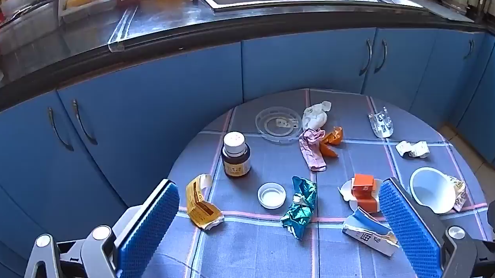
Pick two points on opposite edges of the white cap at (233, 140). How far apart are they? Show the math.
Actual size ≈ 3.6 cm
Edges: (232, 132), (236, 156)
Apparent size = √((236 - 232)² + (156 - 132)²) = 24 px
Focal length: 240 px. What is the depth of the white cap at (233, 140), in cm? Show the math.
Distance = focal length × actual size / apparent size = 240 × 3.6 / 24 = 36.0 cm
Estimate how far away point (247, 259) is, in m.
0.271
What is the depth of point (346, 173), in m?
0.390
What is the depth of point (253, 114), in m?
0.497
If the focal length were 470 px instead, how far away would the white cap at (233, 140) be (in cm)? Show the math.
Distance = focal length × actual size / apparent size = 470 × 3.6 / 24 = 70.5 cm
